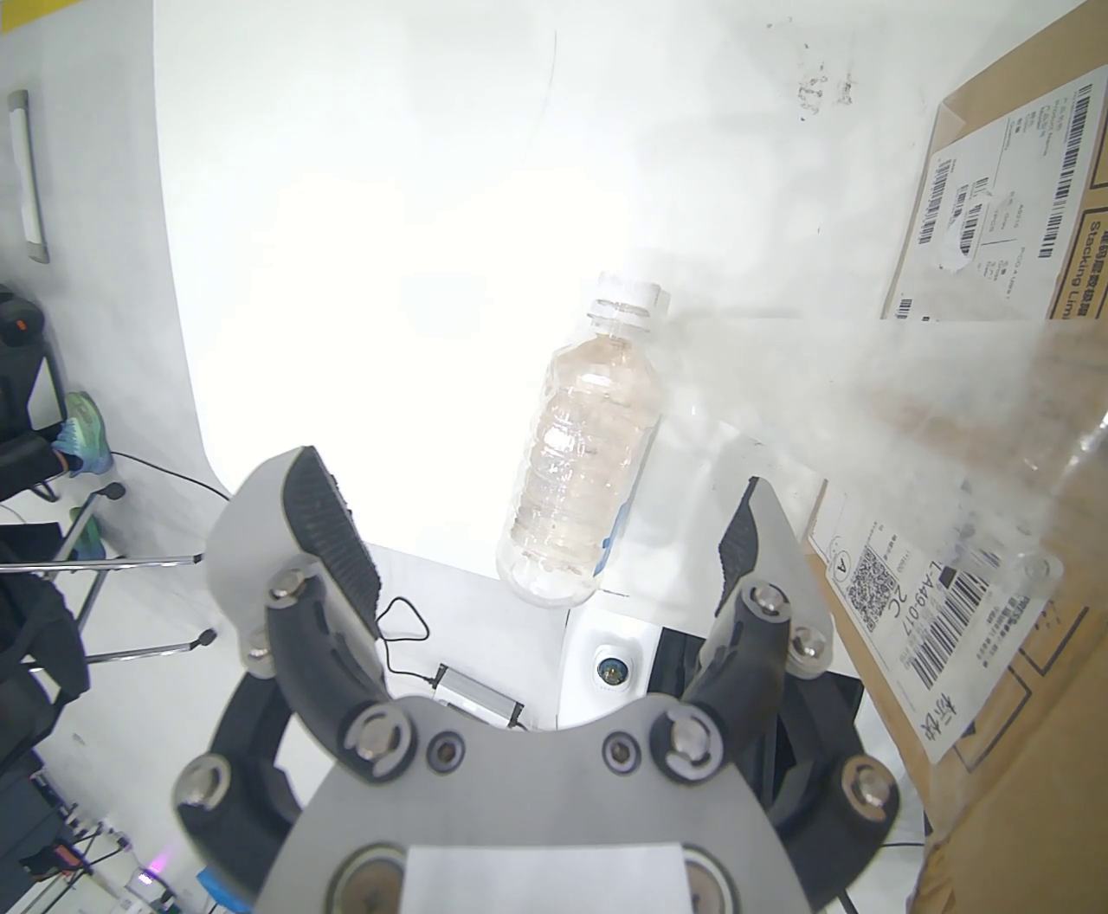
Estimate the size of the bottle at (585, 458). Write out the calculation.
Real size: about 17.5 cm
Endpoints: (544, 606), (635, 281)
Size in pixels = sqrt((635 - 544)^2 + (606 - 281)^2) = 337 px
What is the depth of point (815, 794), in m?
0.065
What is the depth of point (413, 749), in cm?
5.6
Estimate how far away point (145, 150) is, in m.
0.912
